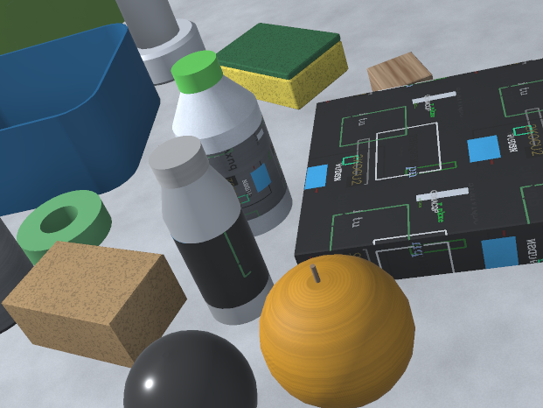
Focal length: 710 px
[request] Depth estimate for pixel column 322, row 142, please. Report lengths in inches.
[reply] 19.8
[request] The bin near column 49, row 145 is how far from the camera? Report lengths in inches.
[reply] 22.6
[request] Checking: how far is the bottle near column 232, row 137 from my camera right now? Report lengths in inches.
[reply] 17.7
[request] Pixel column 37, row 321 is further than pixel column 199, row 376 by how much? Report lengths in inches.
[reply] 4.7
